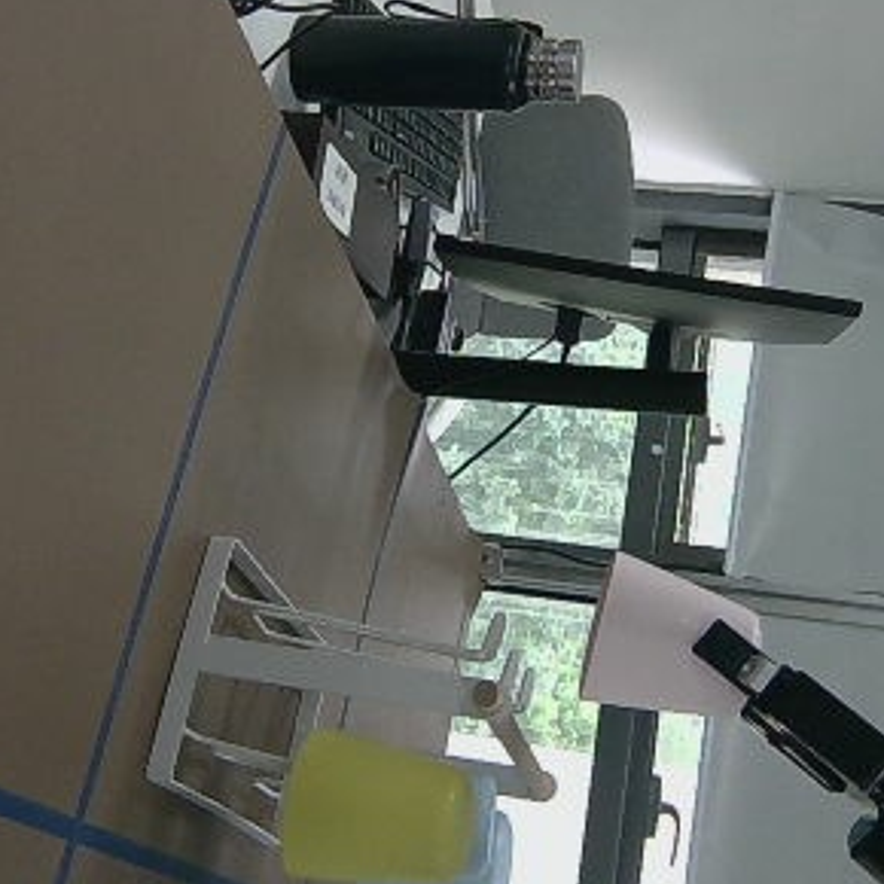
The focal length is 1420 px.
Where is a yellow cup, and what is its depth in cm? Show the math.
Location: (376, 812)
Opposite edges: (281, 802), (473, 812)
Size in pixels = √((473 - 281)² + (812 - 802)²) = 192 px
True size ≈ 9.5 cm
Distance = focal length · true size / size in pixels = 1420 · 9.5 / 192 = 70.3 cm
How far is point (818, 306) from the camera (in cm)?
101.6
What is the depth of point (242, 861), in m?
0.87
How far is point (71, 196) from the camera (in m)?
0.60
